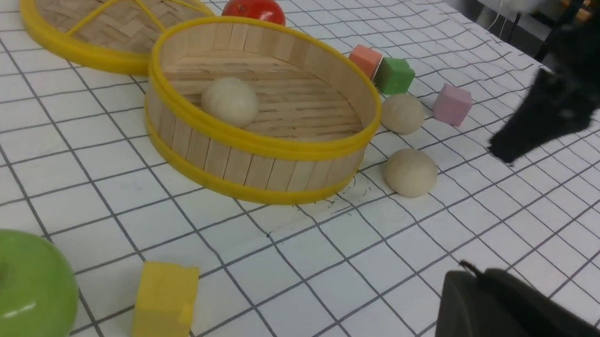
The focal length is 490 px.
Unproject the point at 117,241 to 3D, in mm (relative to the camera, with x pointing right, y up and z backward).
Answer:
(-131, -53, -350)

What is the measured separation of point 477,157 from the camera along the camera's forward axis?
59.8 cm

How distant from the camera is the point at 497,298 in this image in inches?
4.00

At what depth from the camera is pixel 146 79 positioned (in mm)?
515

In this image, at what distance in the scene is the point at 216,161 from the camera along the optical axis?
0.400 metres

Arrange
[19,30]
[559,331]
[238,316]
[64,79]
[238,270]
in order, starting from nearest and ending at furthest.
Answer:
[559,331], [238,316], [238,270], [64,79], [19,30]

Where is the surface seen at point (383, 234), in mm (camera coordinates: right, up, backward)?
(75, -59, -439)

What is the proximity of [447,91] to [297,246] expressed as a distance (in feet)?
1.093

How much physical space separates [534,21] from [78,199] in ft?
3.778

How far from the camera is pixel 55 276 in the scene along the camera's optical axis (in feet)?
0.815

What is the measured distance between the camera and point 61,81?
470 millimetres

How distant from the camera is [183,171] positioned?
1.379ft

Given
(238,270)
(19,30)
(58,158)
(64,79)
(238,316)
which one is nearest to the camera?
(238,316)

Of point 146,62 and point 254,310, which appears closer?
point 254,310

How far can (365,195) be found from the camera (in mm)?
475

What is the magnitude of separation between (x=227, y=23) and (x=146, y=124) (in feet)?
0.504

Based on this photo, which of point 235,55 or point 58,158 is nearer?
point 58,158

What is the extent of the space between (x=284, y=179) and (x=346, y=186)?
91 mm

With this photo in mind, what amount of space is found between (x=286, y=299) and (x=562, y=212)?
0.365m

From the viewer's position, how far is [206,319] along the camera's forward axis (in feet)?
1.056

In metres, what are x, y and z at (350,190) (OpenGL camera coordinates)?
(0.049, -0.022, -0.474)

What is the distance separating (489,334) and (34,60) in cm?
50.8

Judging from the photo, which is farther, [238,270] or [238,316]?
[238,270]
